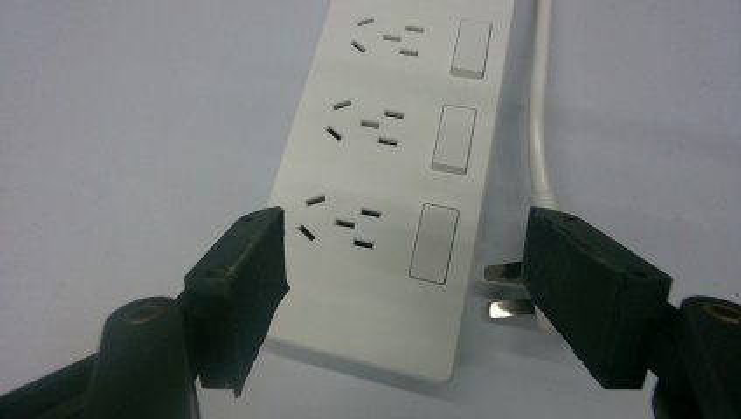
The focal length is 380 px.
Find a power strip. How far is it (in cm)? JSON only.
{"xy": [380, 187], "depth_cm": 15.3}
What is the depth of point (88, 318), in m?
0.18
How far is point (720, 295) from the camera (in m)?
0.15
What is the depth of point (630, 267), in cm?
7.0
